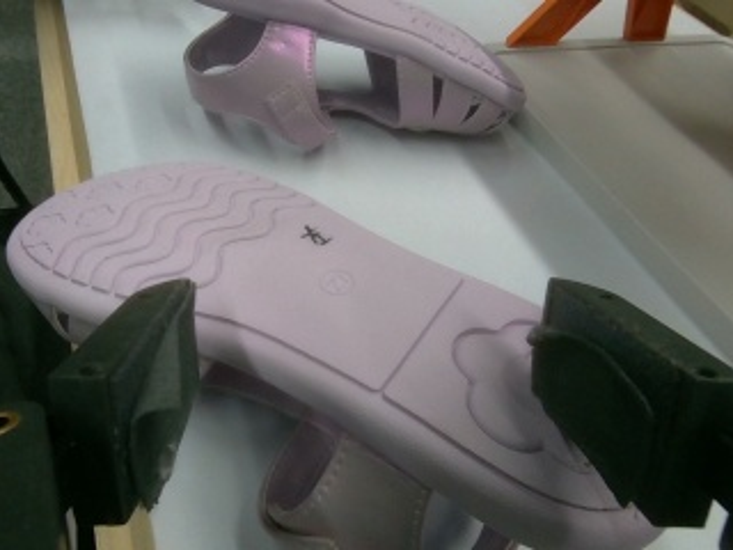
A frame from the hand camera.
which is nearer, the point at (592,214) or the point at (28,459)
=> point at (28,459)
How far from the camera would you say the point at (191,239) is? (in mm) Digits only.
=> 136
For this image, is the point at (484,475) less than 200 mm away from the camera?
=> Yes.
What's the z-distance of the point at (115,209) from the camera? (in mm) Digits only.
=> 149
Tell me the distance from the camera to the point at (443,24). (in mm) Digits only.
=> 236
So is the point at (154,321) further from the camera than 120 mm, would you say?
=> No.
